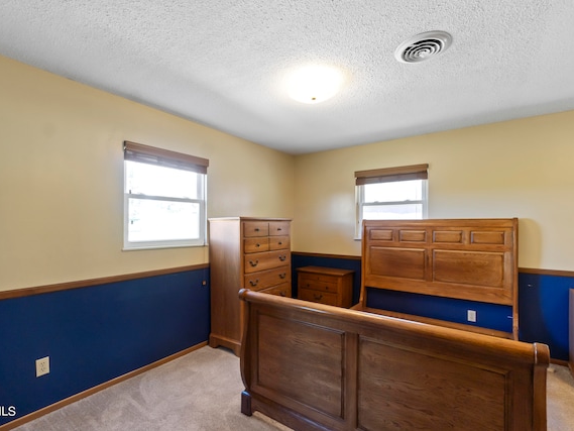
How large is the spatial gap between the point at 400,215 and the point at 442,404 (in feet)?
8.47

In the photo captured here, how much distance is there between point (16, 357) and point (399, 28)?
3222mm

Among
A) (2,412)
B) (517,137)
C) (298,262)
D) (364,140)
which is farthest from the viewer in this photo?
(298,262)

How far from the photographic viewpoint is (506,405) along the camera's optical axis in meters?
1.22

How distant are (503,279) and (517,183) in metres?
1.04

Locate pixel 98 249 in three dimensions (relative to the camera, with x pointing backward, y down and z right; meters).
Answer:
(-2.34, 0.29, -1.58)

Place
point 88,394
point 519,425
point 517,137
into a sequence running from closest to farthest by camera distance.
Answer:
1. point 519,425
2. point 88,394
3. point 517,137

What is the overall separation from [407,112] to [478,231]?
4.60ft

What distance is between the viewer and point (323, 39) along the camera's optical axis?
1.68 m

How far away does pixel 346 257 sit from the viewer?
3997 millimetres

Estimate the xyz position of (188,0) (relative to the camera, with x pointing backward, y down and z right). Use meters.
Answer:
(-1.39, -1.06, -0.49)

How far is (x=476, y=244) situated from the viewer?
2.84 metres

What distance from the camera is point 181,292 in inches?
115

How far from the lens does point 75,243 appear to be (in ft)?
7.23

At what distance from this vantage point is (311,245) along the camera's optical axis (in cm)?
439

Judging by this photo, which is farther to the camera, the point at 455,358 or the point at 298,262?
the point at 298,262

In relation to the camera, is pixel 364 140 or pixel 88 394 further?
pixel 364 140

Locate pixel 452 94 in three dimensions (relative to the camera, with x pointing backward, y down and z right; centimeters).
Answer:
(-241, -104, 142)

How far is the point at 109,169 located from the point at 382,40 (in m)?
2.32

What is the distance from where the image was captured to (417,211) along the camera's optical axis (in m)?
3.56

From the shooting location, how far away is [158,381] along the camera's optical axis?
2.45 metres

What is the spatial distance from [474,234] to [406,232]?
0.65 meters
